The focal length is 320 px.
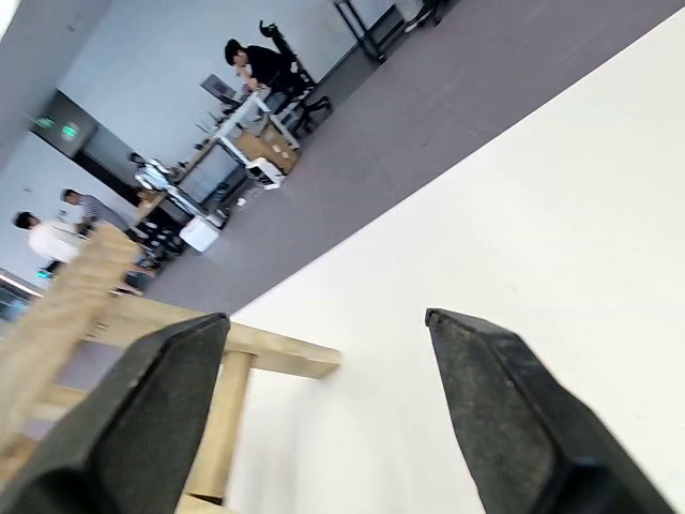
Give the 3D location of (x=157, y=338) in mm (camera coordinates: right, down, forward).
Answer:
(-39, 12, 71)

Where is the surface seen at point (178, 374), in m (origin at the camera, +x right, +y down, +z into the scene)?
(-0.034, 0.019, 0.070)

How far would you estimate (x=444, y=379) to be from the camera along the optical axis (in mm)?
93

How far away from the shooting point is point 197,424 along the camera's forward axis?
7.8cm

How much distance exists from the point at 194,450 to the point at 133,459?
0.022m

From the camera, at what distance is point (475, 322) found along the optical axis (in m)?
0.077

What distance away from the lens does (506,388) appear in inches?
2.40

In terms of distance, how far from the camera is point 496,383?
6.4 cm

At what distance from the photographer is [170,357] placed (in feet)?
0.223

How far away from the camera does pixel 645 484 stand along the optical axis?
1.83 inches

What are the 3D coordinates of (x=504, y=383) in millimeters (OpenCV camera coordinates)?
(32, 19, 62)

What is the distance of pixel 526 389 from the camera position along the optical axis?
58 millimetres

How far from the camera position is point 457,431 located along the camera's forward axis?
0.279ft
